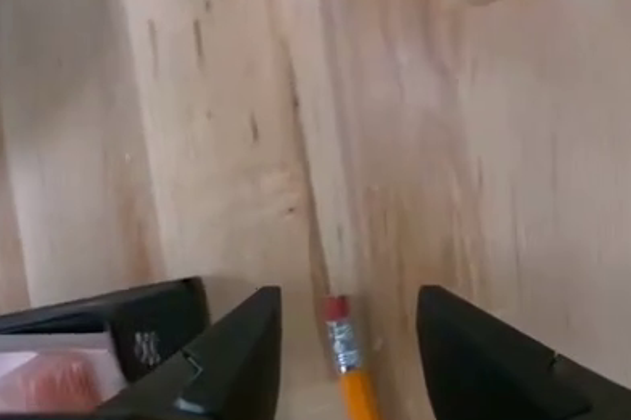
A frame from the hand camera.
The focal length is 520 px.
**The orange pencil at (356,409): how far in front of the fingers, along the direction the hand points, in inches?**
0.6

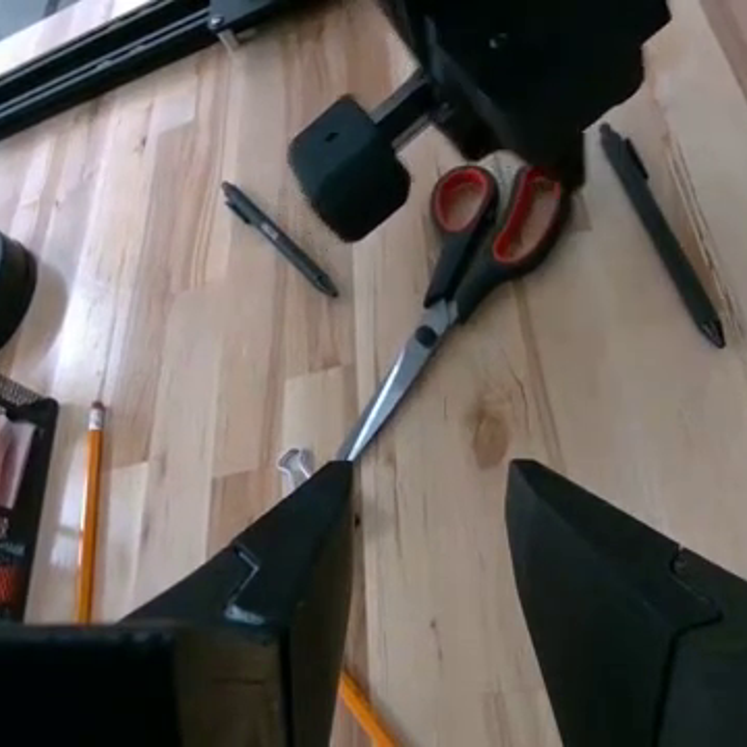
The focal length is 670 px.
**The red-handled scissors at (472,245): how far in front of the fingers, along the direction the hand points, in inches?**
10.4

